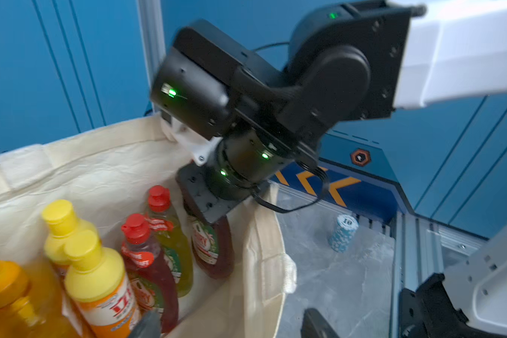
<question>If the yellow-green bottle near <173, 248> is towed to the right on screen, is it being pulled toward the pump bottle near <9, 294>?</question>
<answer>no</answer>
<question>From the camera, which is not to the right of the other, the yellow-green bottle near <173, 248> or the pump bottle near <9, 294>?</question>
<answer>the pump bottle</answer>
